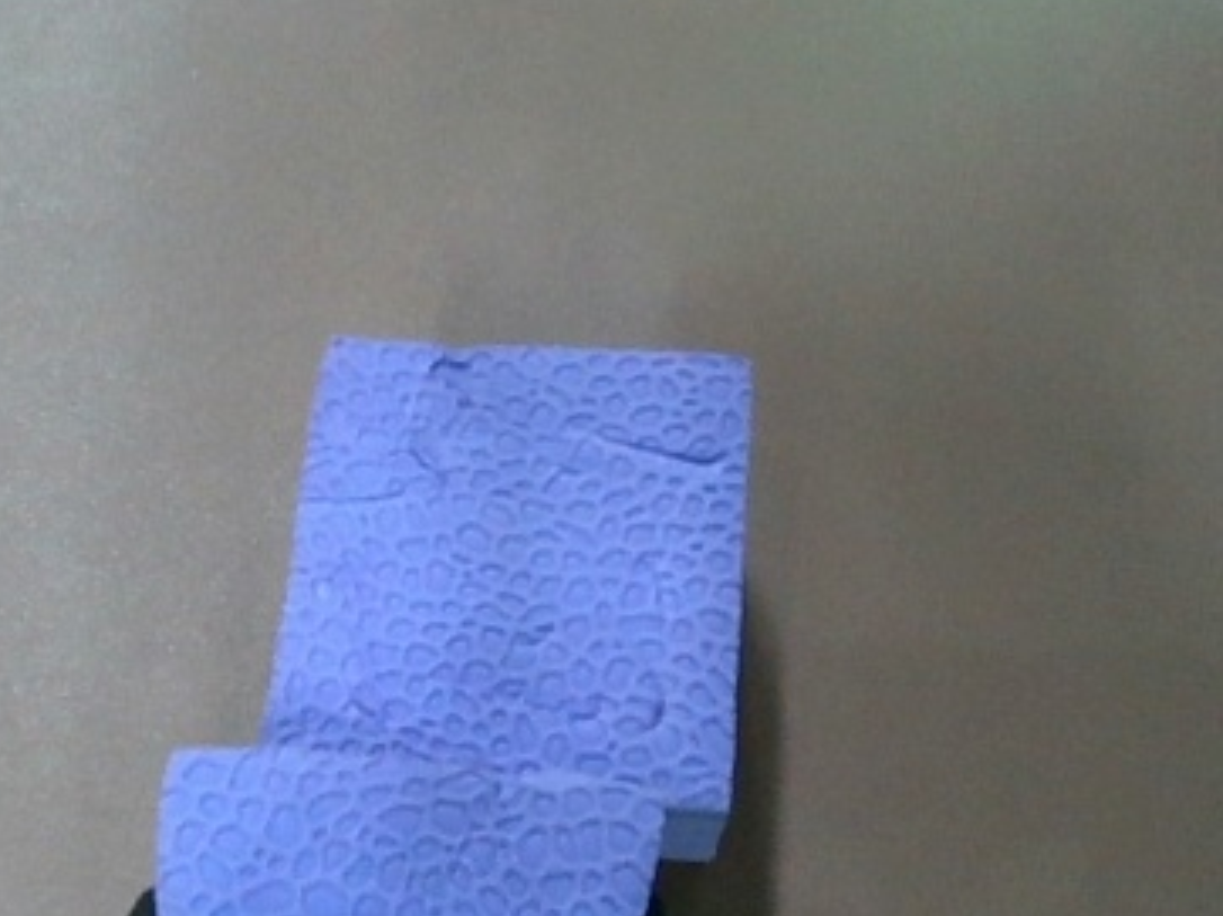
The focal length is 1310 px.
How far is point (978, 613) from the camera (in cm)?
24.0
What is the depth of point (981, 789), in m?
0.229
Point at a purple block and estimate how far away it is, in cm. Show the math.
Pixel: (515, 596)
Edge pixels: (296, 543), (737, 612)
Size in the image = √((737 − 296)² + (612 − 543)²) = 446 px
Physical size ≈ 5.8 cm
Distance = focal length × physical size ÷ size in the image = 1310 × 5.8 ÷ 446 = 17.0 cm
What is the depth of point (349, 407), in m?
0.179
